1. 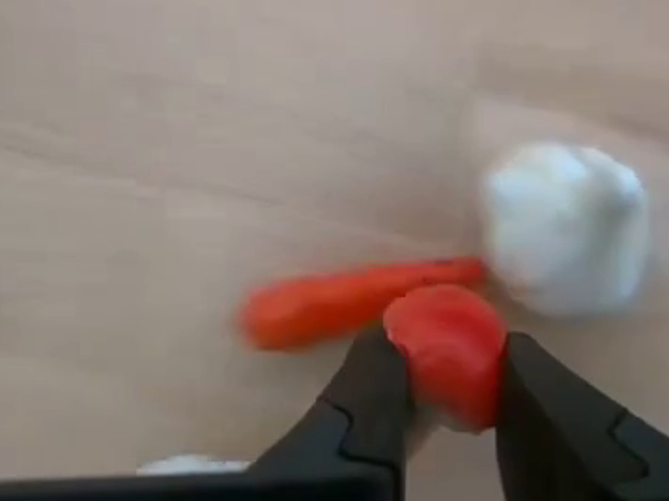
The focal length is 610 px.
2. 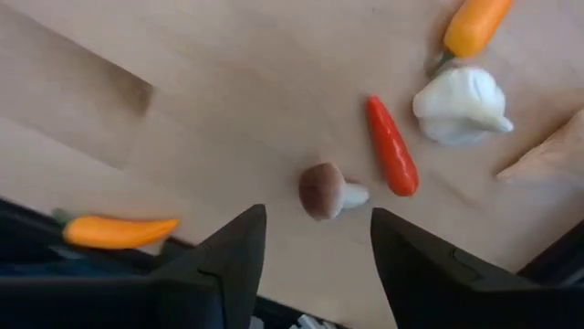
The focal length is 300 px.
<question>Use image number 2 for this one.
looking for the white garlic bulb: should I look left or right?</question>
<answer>Right.</answer>
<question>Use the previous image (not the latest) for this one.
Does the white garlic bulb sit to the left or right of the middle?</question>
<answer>Right.</answer>
